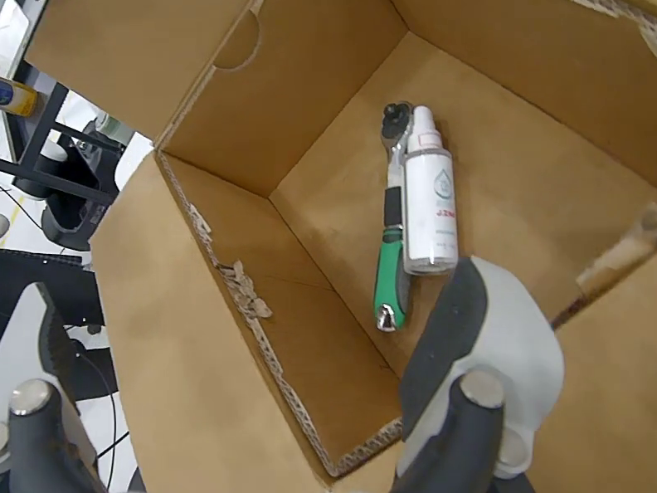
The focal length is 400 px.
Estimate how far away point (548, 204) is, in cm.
29.0
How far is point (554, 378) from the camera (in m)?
0.07
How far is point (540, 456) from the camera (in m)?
0.15
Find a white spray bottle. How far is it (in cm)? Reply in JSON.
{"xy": [430, 197], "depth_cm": 31.5}
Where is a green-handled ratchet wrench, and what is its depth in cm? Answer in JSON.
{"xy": [391, 237], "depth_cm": 34.4}
